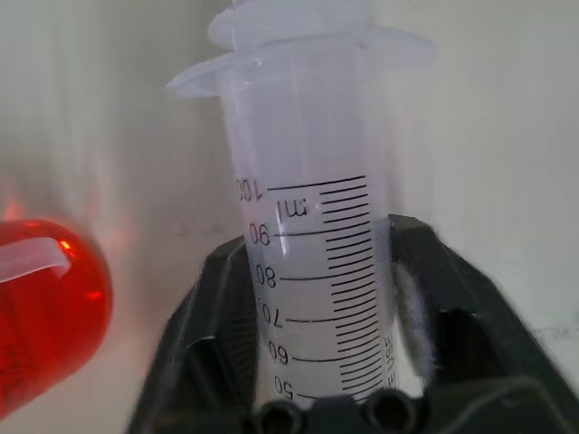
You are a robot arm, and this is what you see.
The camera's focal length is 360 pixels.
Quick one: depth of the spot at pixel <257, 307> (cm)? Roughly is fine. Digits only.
9
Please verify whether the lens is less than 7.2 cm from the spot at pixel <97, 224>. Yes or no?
No.
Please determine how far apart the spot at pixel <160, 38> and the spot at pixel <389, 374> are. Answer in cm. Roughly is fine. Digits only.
12
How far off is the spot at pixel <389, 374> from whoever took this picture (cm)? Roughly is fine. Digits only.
9
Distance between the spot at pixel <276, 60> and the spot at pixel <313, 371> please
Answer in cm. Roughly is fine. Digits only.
7
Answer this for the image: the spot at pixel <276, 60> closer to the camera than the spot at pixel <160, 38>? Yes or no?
Yes.
